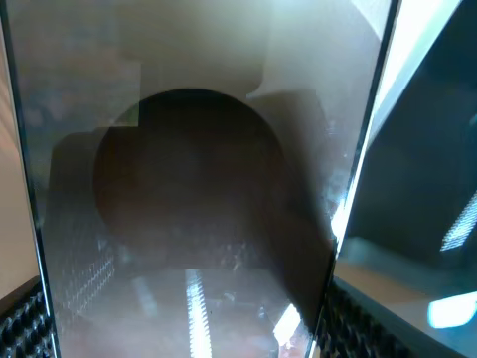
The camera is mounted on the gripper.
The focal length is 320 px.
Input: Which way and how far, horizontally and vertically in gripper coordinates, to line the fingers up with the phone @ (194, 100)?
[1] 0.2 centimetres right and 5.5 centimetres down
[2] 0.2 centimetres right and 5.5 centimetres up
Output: [2] 0.2 centimetres right and 5.5 centimetres up
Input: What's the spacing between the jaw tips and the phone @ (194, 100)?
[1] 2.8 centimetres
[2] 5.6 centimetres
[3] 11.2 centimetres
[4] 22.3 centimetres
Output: [2] 5.6 centimetres
